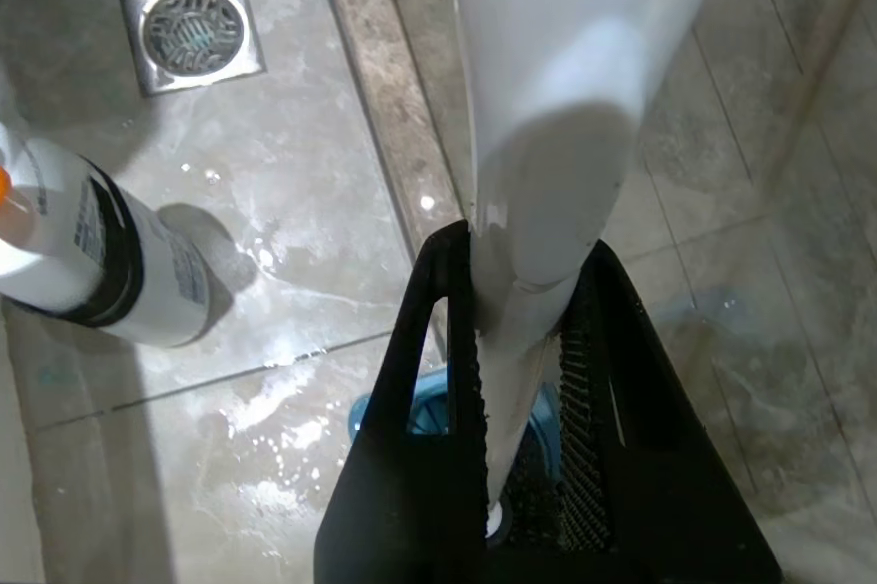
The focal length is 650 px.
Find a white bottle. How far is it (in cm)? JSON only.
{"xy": [36, 229], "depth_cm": 26.7}
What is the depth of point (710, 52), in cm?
55.8
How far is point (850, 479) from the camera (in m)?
0.493
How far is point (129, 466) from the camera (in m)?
0.464
